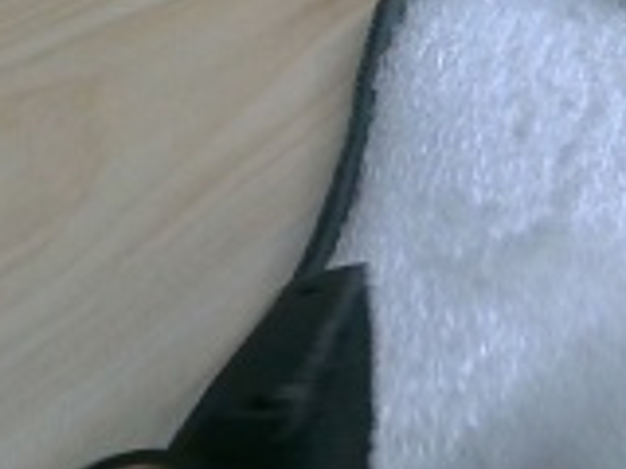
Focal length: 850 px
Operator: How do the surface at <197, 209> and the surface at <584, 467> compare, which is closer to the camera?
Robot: the surface at <584, 467>
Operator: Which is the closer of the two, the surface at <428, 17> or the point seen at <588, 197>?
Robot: the point seen at <588, 197>
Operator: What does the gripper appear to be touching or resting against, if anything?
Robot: Apparently a white, dark-edged fuzzy material
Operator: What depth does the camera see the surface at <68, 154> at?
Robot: approximately 17.2 centimeters
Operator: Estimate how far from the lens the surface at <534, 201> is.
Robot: approximately 15.1 centimeters
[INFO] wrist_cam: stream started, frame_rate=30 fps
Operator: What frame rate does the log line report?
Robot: The log line reports a frame rate of 30 fps.
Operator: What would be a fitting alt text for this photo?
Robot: A blurry close-up of a dark gripper tip beside a fuzzy white material with a dark edge, on a pale wood-grain surface.
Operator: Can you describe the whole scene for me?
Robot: A light surface with a wood-grain pattern fills the left side, and a white, fuzzy-looking material fills the right. A dark curved edge runs between them. A black part, probably the gripper's finger, reaches up from the bottom of the blurry view.
